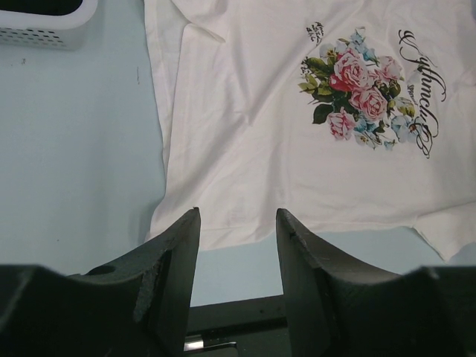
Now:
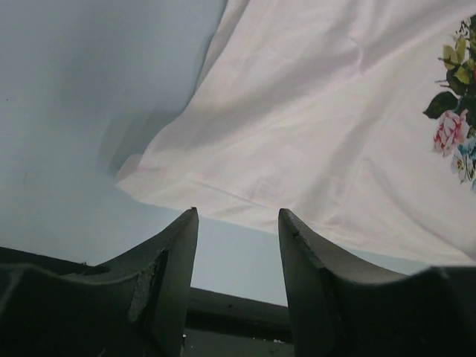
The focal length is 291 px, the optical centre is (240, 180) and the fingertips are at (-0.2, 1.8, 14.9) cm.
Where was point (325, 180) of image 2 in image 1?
[271, 192]
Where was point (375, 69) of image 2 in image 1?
[258, 119]
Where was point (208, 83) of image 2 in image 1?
[170, 174]
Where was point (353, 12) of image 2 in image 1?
[231, 99]
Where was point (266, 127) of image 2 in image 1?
[211, 181]
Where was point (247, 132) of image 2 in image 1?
[202, 188]
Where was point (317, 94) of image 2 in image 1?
[230, 148]
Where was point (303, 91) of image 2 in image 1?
[222, 151]
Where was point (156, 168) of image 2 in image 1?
[161, 228]
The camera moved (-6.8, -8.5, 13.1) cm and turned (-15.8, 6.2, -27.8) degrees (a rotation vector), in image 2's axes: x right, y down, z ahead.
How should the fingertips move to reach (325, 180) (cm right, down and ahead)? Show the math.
Same point in image 1: (271, 192)
Lens distortion: small
Without the rotation = (271, 192) rotated by (15.8, -6.2, 27.8) degrees = (251, 120)
Shift in x = 251 - 325 = -74 px
Pixels from centre = 251 - 240 = 11 px
Depth = (focal length * move right - pixels from centre * move ahead) / shift = (291 * (-6.8) - 11 * 13.1) / (-74) = (-1978.8 - 144.1) / (-74) = -2122.9 / (-74) = 28.7 cm
Right of the camera = (x - centre x) * depth / focal length = (325 - 240) * 28.7 / 291 = 8.4 cm
Down from the camera = (y - centre y) * depth / focal length = (180 - 180) * 28.7 / 291 = 0.0 cm
Offset = (right, down, depth) - fingertips = (8.4, 0.0, 28.7) - (-0.2, 1.8, 14.9) = (8.6, -1.8, 13.8) cm
Between the fingers? no
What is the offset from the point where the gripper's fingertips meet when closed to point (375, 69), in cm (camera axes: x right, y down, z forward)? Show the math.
Same point in image 1: (258, 119)
Lens distortion: small
Without the rotation = (258, 119) rotated by (15.8, -6.2, 27.8) degrees = (277, 42)
Shift in x = 277 - 375 = -98 px
Pixels from centre = 277 - 240 = 37 px
Depth = (focal length * move right - pixels from centre * move ahead) / shift = (291 * (-6.8) - 37 * 13.1) / (-98) = (-1978.8 - 484.7) / (-98) = -2463.5 / (-98) = 25.1 cm
Right of the camera = (x - centre x) * depth / focal length = (375 - 240) * 25.1 / 291 = 11.6 cm
Down from the camera = (y - centre y) * depth / focal length = (69 - 180) * 25.1 / 291 = -9.6 cm
Offset = (right, down, depth) - fingertips = (11.6, -9.6, 25.1) - (-0.2, 1.8, 14.9) = (11.8, -11.4, 10.2) cm
Between the fingers? no
